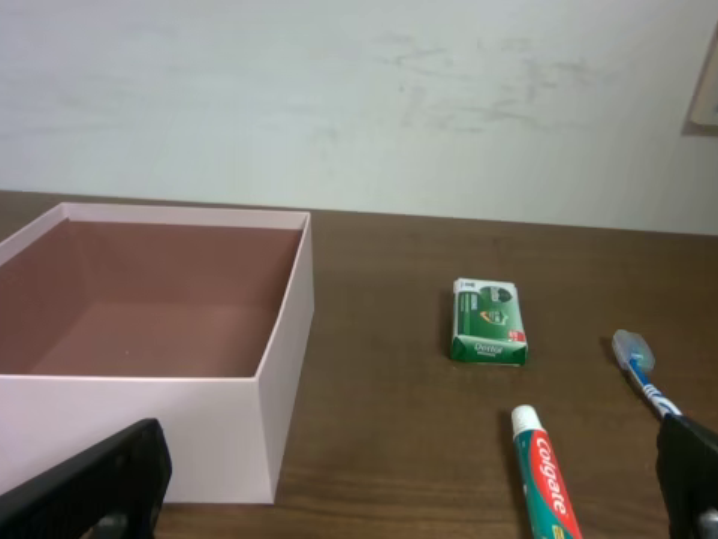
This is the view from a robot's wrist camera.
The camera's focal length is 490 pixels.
Input: the surface at column 247, row 219 vs the surface at column 278, row 397, which is further away
Output: The more distant is the surface at column 247, row 219.
Input: Camera distance of the surface at column 269, row 321?
Output: Looks like 41.7 cm.
Input: The surface at column 682, row 45 is how far from the camera?
Output: I'd estimate 50.3 cm.
Input: The surface at column 80, row 274: more than 100 cm from the lens or not? Return a boolean.
Output: false
Input: Looking at this photo, what's the depth of the surface at column 464, row 235?
Output: Around 57.6 cm.
